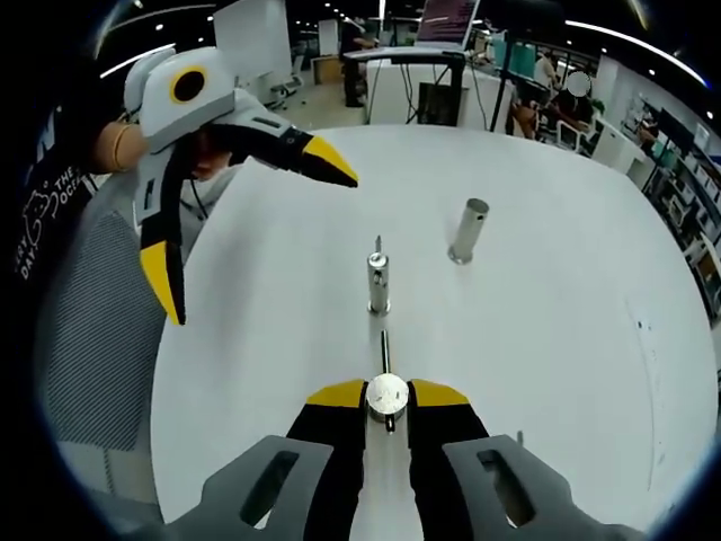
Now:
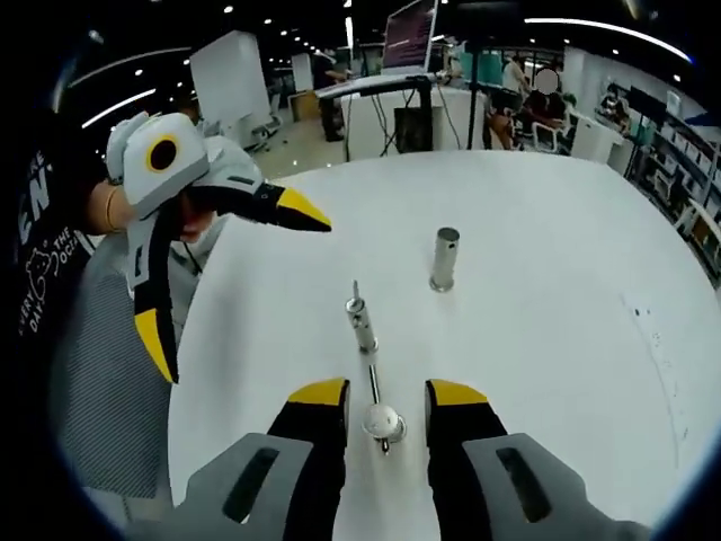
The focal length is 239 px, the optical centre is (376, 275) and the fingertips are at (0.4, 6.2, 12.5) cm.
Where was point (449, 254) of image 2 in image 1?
[474, 226]
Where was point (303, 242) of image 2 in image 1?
[323, 196]
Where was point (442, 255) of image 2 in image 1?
[467, 225]
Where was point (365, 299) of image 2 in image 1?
[388, 256]
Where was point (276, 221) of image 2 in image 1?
[298, 169]
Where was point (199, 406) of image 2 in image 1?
[195, 356]
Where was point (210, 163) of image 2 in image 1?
[236, 102]
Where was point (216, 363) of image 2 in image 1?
[217, 311]
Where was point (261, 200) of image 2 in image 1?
[287, 144]
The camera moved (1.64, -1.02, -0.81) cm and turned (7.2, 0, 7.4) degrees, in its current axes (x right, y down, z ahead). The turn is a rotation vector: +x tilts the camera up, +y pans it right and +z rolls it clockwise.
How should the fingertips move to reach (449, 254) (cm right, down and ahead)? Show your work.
In image 1: (474, 226)
Lens distortion: too large to triangulate
Depth by eye ≈ 19.6 cm
Right of the camera ≈ 6.2 cm
Down from the camera ≈ -1.8 cm
From the fingertips = (right, down, depth) - fingertips = (6.2, -1.8, 19.6) - (0.4, 6.2, 12.5) = (5.8, -8.0, 7.1) cm
Between the fingers? no
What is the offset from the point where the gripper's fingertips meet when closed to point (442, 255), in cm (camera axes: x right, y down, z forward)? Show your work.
In image 1: (467, 225)
Lens distortion: too large to triangulate
Depth by eye ≈ 20.1 cm
Right of the camera ≈ 5.7 cm
Down from the camera ≈ -1.7 cm
From the fingertips = (right, down, depth) - fingertips = (5.7, -1.7, 20.1) - (0.4, 6.2, 12.5) = (5.3, -7.9, 7.6) cm
Between the fingers? no
